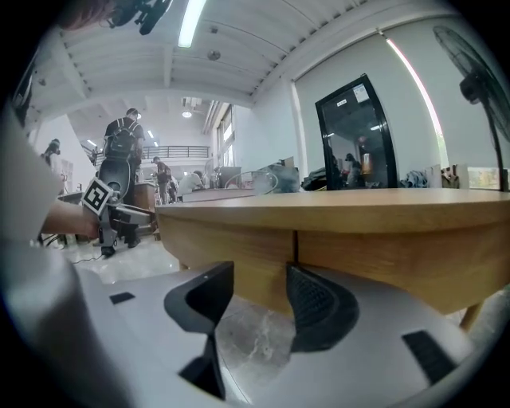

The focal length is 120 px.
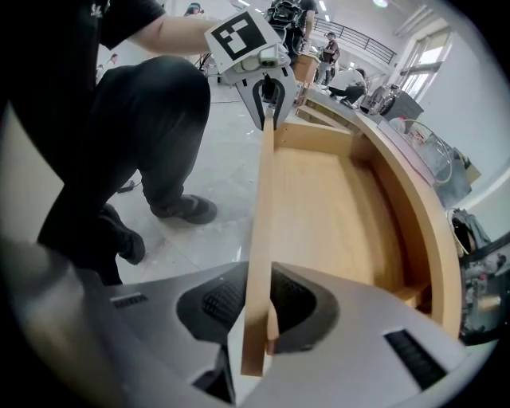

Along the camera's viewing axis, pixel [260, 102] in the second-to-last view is 231 cm out.
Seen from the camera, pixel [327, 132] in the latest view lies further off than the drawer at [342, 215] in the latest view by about 5 cm.
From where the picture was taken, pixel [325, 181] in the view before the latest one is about 110 cm away.
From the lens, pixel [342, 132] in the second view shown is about 21 cm away.
